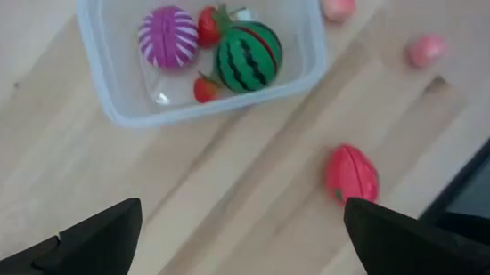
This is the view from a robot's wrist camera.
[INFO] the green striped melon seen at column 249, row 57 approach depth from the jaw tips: 16cm.
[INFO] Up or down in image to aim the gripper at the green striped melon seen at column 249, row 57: Up.
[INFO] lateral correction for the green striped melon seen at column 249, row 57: Right.
